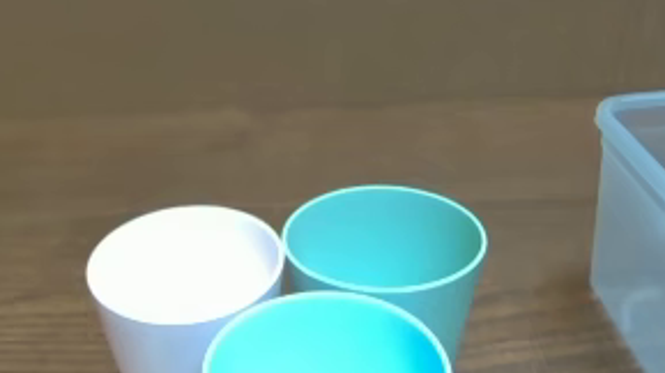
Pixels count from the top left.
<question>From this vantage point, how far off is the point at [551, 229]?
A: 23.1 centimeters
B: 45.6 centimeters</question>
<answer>B</answer>
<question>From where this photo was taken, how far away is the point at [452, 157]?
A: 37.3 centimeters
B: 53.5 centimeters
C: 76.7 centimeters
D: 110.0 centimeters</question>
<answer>B</answer>
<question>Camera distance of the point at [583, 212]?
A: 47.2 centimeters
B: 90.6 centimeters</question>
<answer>A</answer>
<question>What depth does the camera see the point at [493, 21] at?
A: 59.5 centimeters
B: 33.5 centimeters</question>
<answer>A</answer>
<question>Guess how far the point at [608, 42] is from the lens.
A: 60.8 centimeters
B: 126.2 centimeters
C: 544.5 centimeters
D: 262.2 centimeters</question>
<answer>A</answer>
